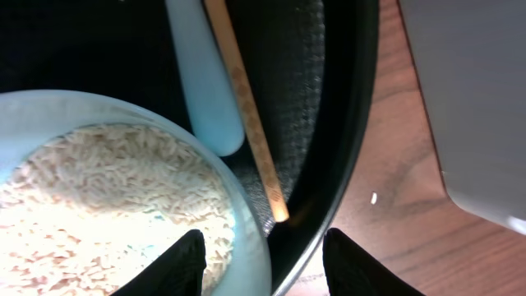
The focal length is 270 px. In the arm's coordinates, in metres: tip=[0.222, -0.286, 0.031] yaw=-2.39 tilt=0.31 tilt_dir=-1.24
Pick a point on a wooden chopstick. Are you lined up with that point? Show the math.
Wooden chopstick: at (271, 178)
Spot straight below the gripper: (253, 205)
Offset right in the image: about 0.008 m
Offset up in the image: about 0.014 m
Image right, in the arm's axes = (cos(yaw), sin(yaw)) = (cos(-2.39), sin(-2.39)) = (-0.731, -0.683)
Image up, in the arm's axes = (-sin(yaw), cos(yaw)) = (0.683, -0.731)
Move = offset right * image right + offset up * image up = 0.008 * (-0.731, -0.683) + 0.014 * (0.683, -0.731) = (0.004, -0.016) m
Goal = tip + move = (0.222, -0.286) + (0.004, -0.016) = (0.226, -0.302) m
Length of the move = sqrt(0.004^2 + (-0.016)^2) = 0.016 m
Lined up (within 0.02 m)? 0.016 < 0.02, so yes
